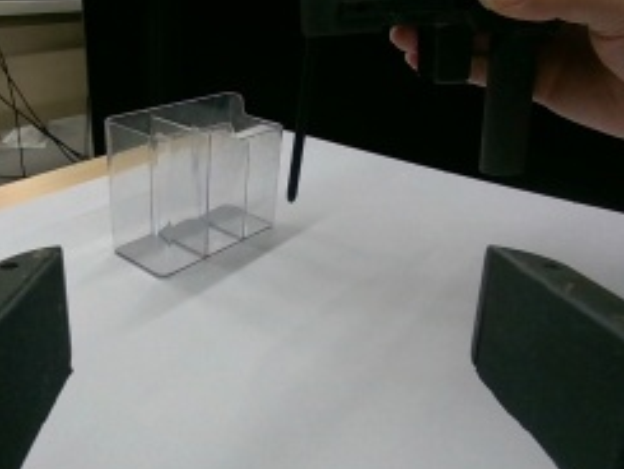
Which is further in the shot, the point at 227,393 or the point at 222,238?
the point at 222,238

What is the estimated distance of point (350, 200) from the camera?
1.783 ft

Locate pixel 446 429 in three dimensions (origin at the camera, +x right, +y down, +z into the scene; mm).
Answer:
(66, 97, 287)

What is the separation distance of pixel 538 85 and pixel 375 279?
0.164 meters

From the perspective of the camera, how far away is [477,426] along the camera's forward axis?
0.292 m

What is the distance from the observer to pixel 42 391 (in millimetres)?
84

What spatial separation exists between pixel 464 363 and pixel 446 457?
7.8 centimetres

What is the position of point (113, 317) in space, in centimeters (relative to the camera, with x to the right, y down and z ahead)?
(-12.4, 5.2, 33.0)

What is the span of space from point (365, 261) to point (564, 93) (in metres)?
0.179

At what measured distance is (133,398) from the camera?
271mm

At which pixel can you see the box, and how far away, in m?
(194, 179), 0.364 m

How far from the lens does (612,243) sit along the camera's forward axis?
0.525 metres

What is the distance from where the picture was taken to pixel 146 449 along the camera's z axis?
0.803 ft

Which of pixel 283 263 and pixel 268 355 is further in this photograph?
pixel 283 263

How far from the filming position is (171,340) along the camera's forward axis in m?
0.318

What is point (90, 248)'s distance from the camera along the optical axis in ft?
1.310

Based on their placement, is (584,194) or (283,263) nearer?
(283,263)

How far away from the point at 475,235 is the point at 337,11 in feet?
0.919
